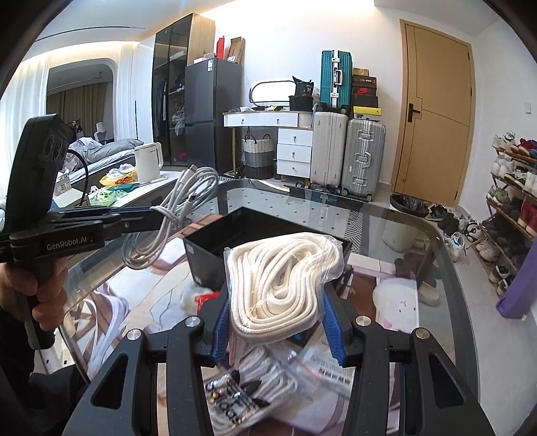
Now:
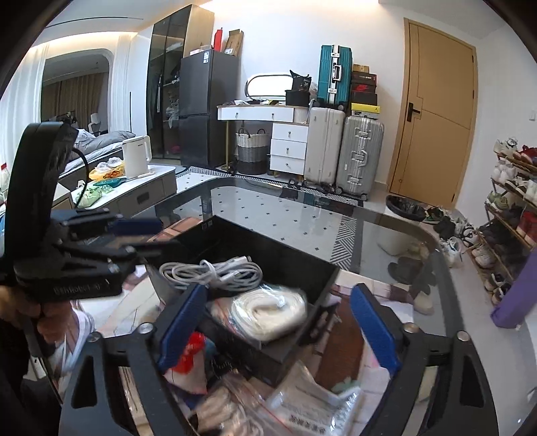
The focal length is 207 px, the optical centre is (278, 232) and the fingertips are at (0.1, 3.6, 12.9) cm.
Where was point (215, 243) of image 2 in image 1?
[235, 236]
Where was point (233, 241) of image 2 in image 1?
[251, 234]
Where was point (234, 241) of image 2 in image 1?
[252, 234]
